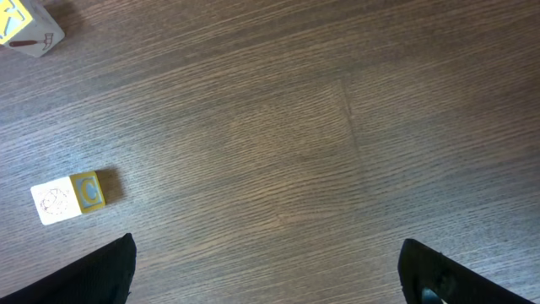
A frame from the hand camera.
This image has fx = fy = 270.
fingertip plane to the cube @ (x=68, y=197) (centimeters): 9.0
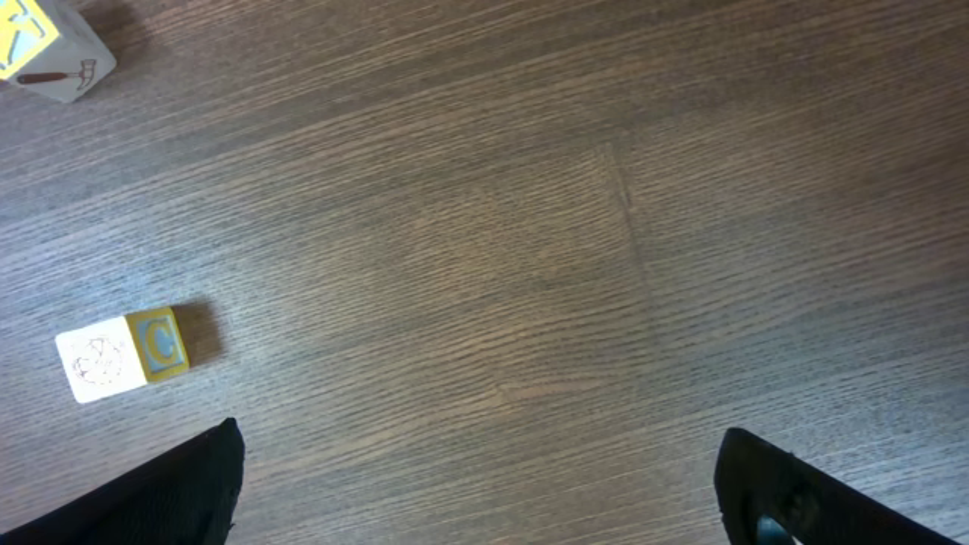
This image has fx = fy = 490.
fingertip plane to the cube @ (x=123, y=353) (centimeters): 9.0
